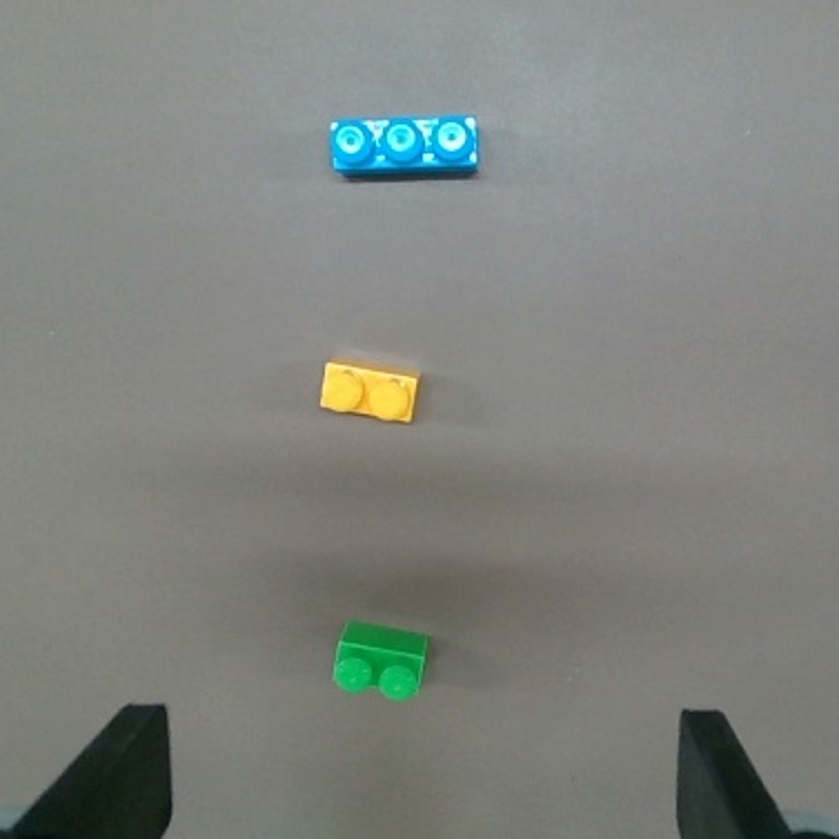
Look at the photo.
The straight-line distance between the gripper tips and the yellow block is 422 millimeters.
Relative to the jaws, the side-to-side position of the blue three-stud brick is 41 millimeters left.
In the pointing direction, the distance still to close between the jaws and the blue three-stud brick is 401 millimeters.
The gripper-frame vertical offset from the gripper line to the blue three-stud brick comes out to 190 millimeters up.
